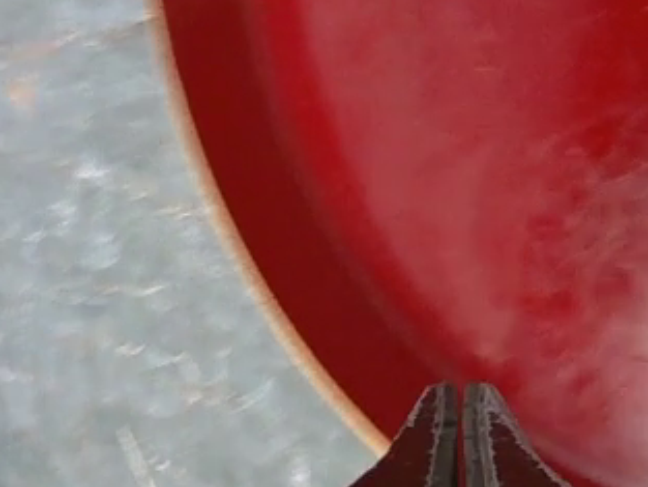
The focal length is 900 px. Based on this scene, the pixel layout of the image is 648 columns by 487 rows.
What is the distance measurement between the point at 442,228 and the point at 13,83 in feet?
0.724

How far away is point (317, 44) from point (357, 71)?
0.60 inches

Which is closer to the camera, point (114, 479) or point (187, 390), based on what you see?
point (187, 390)

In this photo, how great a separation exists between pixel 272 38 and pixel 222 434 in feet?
0.425

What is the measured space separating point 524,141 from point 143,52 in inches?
5.97

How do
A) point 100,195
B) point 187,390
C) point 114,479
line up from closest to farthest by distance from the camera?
point 187,390 → point 100,195 → point 114,479

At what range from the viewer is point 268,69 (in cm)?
24.3

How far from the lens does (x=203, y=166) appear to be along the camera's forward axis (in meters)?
0.234

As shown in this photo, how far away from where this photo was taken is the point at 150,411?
33.0 cm

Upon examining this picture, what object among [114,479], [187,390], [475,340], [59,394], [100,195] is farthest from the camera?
[59,394]

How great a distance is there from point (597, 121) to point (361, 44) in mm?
70

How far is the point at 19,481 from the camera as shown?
0.422m

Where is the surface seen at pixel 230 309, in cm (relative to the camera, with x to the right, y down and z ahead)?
(-2.8, 2.1, 28.4)

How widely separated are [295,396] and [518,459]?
16.7 centimetres

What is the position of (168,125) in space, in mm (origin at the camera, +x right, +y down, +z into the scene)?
(-47, -37, 295)

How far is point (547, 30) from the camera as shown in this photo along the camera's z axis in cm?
18.4

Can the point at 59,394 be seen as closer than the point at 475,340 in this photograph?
No

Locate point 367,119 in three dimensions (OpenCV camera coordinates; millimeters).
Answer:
(12, -31, 226)

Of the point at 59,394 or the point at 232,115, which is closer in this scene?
the point at 232,115

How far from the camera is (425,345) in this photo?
0.217 meters

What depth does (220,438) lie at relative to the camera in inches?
11.73

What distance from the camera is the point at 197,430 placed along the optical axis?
1.007 feet

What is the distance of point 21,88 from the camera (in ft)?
1.196
